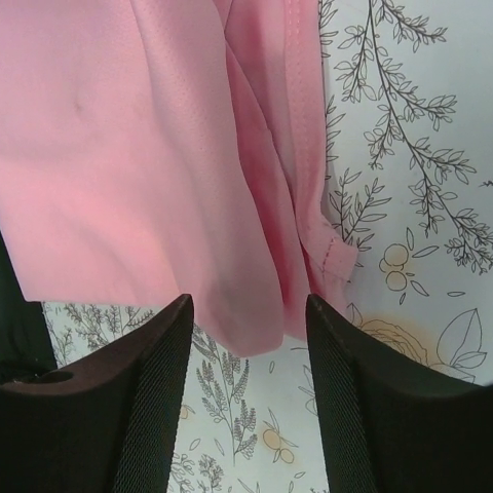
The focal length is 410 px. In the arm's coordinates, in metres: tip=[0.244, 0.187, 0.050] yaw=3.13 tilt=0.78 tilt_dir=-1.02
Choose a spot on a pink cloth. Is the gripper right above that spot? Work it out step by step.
Pink cloth: pixel (145, 133)
Where the gripper would land: (248, 302)
Gap right in the image ≈ -0.050 m
Gap up in the image ≈ 0.061 m
Image right, in the arm's axes = (cos(yaw), sin(yaw)) = (cos(3.13), sin(3.13)) = (-1.000, 0.012)
Image up, in the arm's axes = (-sin(yaw), cos(yaw)) = (-0.012, -1.000)
Move = gap right × image right + gap up × image up = -0.050 × (-1.000, 0.012) + 0.061 × (-0.012, -1.000) = (0.049, -0.062) m
Goal = tip + move = (0.244, 0.187) + (0.049, -0.062) = (0.293, 0.125) m
Length of the move = √(0.049² + (-0.062)²) = 0.079 m
Lined up (within 0.02 m)? 0.079 ≥ 0.02, so no
